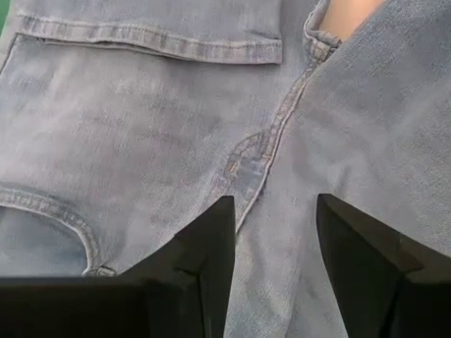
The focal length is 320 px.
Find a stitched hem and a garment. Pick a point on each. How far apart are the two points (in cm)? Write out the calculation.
Stitched hem: at (226, 52), depth ≈ 24.7 cm
Garment: at (160, 103), depth ≈ 24.5 cm
Gap in the image plane ≈ 6.4 cm
Depth gap = 24.7 - 24.5 = 0.2 cm
Total distance = sqrt(gap in the image plane^2 + depth gap^2) = sqrt(6.4^2 + 0.2^2) = 6.4 cm
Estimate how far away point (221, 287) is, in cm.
8.2
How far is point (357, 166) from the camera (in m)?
0.230
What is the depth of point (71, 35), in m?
0.246
